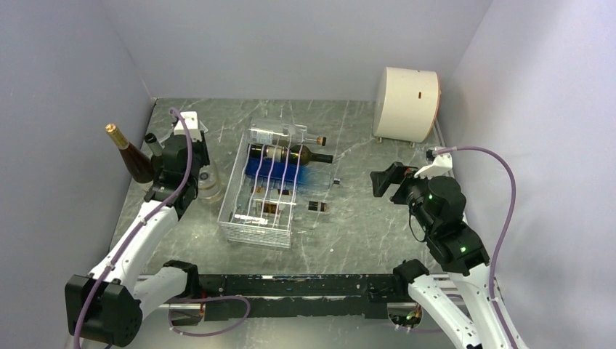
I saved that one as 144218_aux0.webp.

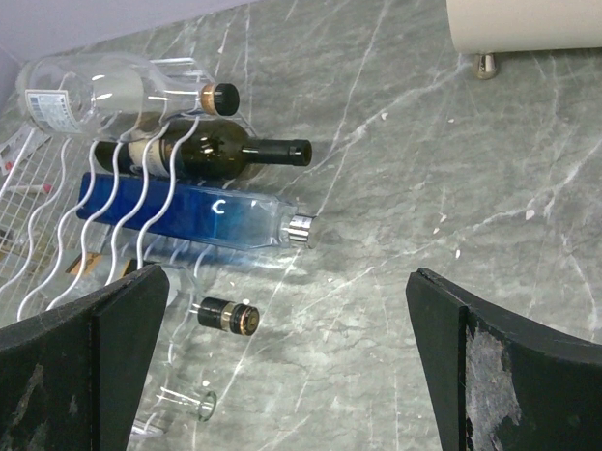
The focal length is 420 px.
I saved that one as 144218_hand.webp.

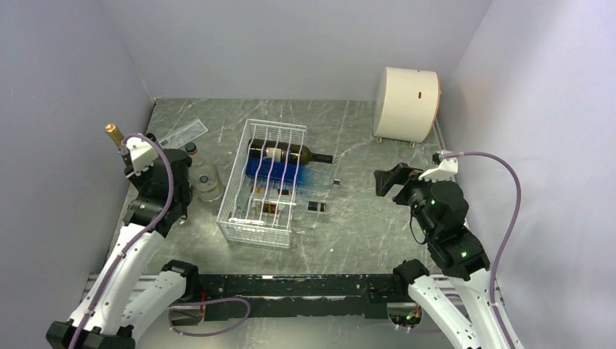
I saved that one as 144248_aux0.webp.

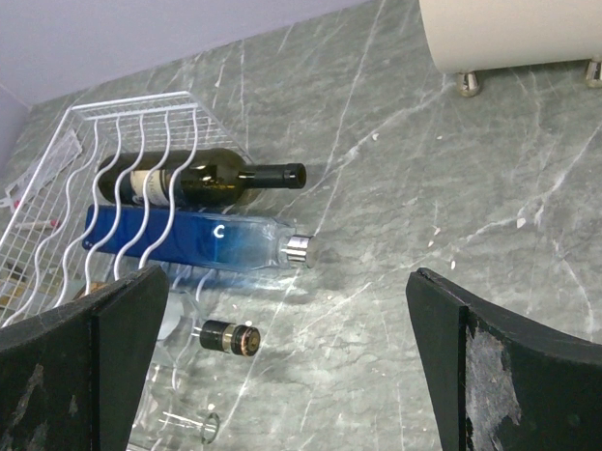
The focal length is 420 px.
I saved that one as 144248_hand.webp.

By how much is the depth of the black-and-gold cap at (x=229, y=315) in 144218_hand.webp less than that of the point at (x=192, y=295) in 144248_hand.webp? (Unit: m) 0.114
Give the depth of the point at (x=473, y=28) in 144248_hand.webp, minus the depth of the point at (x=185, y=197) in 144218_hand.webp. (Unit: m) -0.086
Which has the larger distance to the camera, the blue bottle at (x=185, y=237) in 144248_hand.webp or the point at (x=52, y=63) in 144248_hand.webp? point at (x=52, y=63) in 144248_hand.webp
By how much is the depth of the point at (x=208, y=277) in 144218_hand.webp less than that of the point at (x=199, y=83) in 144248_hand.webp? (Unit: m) 0.206
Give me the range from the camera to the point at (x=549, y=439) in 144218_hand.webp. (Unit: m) 0.066
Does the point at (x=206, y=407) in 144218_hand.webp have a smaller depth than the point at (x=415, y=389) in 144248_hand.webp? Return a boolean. False
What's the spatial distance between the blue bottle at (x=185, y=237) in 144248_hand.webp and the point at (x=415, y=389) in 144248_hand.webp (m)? 0.281
